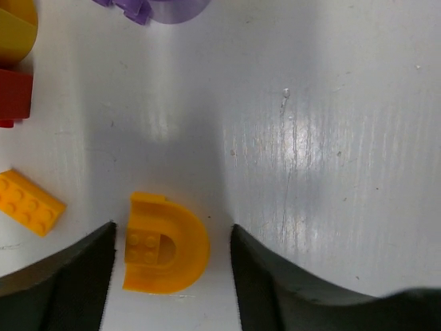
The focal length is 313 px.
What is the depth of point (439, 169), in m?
0.140
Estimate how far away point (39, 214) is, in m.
0.145
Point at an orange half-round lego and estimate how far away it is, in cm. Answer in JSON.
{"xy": [167, 253], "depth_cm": 15.1}
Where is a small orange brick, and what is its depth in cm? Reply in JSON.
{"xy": [25, 202], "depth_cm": 14.3}
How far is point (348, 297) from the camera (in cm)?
6.7
